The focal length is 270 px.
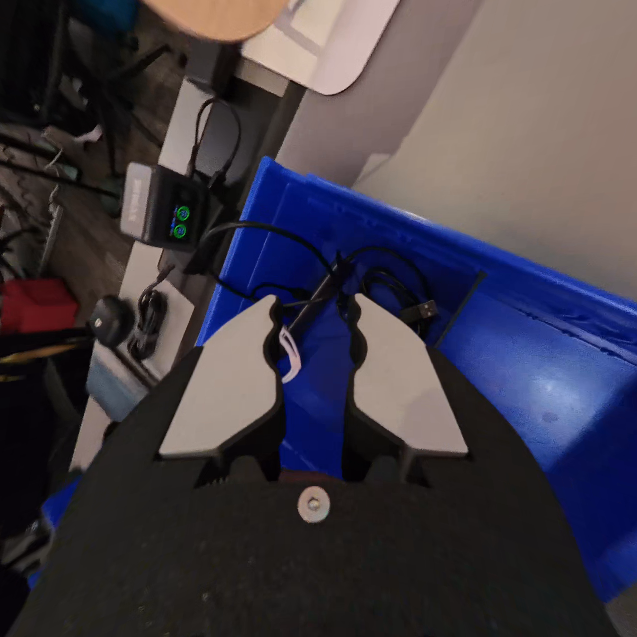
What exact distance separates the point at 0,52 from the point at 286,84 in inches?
50.38

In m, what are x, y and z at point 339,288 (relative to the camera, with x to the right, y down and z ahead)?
(0.019, -0.028, 0.246)

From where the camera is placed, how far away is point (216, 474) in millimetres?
63

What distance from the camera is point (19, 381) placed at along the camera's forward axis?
756mm

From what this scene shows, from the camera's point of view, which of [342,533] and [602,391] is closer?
[342,533]

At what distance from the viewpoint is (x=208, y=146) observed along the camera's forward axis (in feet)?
1.052

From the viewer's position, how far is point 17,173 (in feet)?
6.397

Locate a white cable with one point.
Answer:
(292, 353)

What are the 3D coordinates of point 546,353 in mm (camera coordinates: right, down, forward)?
(164, 25, 192)

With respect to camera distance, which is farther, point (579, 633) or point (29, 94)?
point (29, 94)

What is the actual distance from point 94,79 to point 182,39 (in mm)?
438

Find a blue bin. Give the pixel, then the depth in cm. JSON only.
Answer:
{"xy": [517, 362], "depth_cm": 20.1}

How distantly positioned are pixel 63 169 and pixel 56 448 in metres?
1.890

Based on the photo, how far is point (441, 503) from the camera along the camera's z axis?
4.9cm

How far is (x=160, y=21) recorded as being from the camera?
4.123ft

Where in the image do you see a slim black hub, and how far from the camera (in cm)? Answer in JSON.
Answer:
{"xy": [312, 305], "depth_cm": 24.7}

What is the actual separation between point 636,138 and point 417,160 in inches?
5.08

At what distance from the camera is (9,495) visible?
62.7 centimetres

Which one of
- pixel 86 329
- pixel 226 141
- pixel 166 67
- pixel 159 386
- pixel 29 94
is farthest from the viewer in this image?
pixel 166 67

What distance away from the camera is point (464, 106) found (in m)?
0.204

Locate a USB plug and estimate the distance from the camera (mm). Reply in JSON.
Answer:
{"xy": [425, 310], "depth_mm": 209}
